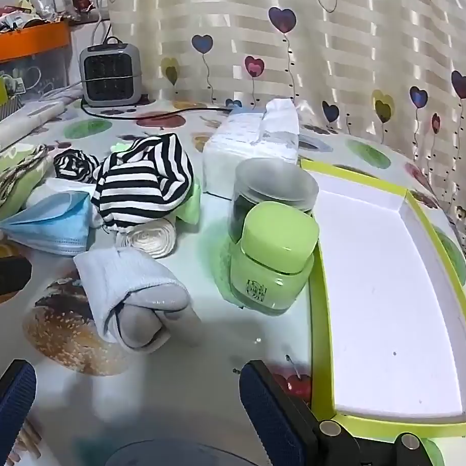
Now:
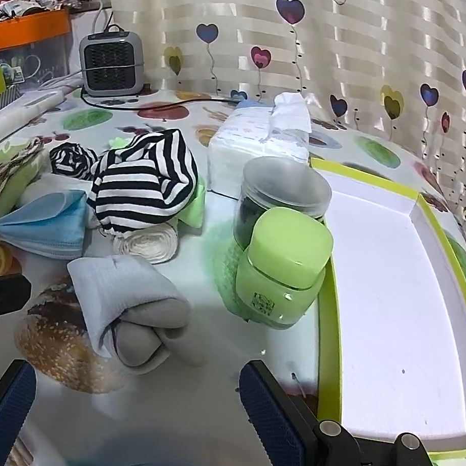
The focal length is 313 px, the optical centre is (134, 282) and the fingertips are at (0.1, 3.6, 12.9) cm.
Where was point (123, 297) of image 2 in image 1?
[126, 282]
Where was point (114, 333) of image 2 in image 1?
[118, 316]
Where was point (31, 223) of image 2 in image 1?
[38, 222]
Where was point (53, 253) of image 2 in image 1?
[59, 250]
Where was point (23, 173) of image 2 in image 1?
[29, 177]
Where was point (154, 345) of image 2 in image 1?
[155, 327]
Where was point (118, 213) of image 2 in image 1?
[120, 210]
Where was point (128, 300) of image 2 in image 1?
[131, 285]
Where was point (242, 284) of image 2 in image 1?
[236, 272]
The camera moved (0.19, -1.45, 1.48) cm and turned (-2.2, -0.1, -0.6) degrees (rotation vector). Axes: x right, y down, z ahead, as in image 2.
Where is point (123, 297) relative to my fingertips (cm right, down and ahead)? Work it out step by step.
In image 1: (126, 282)
Lens distortion: small
Without the rotation = (126, 282) rotated by (2.2, 0.1, 0.6) degrees = (127, 270)
Shift in y = 270 − 297 = -27 px
Pixels from centre = 270 − 282 = -12 px
Depth = (focal length × move down − pixels from centre × move ahead) ÷ shift = (313 × (-1.45) − (-12) × 1.48) ÷ (-27) = (-453.85 − (-17.76)) ÷ (-27) = -436.09 ÷ (-27) = 16.2 cm
Right of the camera = (x − centre x) × depth ÷ focal length = (123 − 134) × 16.2 ÷ 313 = -0.6 cm
Down from the camera = (y − centre y) × depth ÷ focal length = (297 − 282) × 16.2 ÷ 313 = 0.8 cm
From the fingertips = (right, down, depth) − fingertips = (-0.6, 0.8, 16.2) − (0.1, 3.6, 12.9) = (-0.7, -2.8, 3.3) cm
If I closed now, would that point be between the fingertips? no
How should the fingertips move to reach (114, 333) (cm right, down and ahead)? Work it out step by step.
In image 1: (118, 316)
Lens distortion: small
Without the rotation = (118, 316) rotated by (2.2, 0.1, 0.6) degrees = (118, 304)
Shift in y = 304 − 333 = -29 px
Pixels from centre = 304 − 282 = 22 px
Depth = (focal length × move down − pixels from centre × move ahead) ÷ shift = (313 × (-1.45) − 22 × 1.48) ÷ (-29) = (-453.85 − 32.56) ÷ (-29) = -486.41 ÷ (-29) = 16.8 cm
Right of the camera = (x − centre x) × depth ÷ focal length = (114 − 134) × 16.8 ÷ 313 = -1.1 cm
Down from the camera = (y − centre y) × depth ÷ focal length = (333 − 282) × 16.8 ÷ 313 = 2.7 cm
From the fingertips = (right, down, depth) − fingertips = (-1.1, 2.7, 16.8) − (0.1, 3.6, 12.9) = (-1.2, -0.9, 3.9) cm
If I closed now, would that point be between the fingertips? no
